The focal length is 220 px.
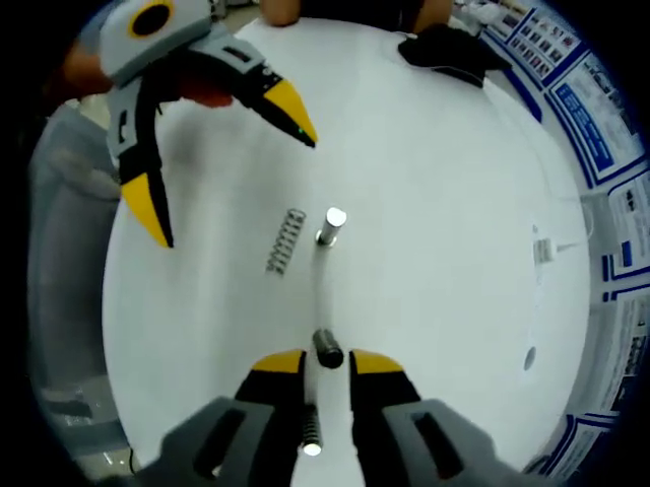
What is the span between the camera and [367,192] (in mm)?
193

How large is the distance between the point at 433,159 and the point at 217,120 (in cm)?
25.6

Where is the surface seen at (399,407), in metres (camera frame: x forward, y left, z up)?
(0.051, -0.022, -0.049)

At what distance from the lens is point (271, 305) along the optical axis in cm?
16.4

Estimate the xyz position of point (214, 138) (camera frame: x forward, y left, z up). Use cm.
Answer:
(18.5, 12.3, 12.1)

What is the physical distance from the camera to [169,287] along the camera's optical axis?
153 millimetres

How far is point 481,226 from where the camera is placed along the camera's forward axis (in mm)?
207

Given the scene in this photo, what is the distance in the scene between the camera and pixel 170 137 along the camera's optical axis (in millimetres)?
178

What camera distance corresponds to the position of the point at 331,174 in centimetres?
19.2

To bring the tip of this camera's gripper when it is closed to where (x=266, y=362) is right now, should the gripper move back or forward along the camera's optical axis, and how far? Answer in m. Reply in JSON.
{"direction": "back", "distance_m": 0.041}

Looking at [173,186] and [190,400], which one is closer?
[190,400]

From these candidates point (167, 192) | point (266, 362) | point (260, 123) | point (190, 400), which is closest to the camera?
point (266, 362)

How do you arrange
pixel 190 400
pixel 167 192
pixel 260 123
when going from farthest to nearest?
1. pixel 260 123
2. pixel 167 192
3. pixel 190 400

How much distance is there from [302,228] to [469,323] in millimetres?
198

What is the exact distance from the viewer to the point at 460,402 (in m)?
0.166

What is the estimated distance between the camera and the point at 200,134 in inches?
7.23

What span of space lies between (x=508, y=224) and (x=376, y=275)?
8.60 inches

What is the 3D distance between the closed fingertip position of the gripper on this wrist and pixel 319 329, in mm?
41

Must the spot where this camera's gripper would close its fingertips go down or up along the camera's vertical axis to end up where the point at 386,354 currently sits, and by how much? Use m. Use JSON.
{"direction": "down", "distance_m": 0.030}

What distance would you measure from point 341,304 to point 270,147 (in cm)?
16.3

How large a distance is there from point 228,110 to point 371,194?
196mm

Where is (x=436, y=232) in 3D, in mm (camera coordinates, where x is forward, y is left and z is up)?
(196, -108, 18)

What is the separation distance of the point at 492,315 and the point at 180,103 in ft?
1.593

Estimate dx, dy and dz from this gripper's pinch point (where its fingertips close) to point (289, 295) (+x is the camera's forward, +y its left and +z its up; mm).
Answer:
(42, 35, 25)

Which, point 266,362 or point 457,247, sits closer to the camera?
point 266,362

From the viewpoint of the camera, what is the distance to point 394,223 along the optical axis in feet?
0.626
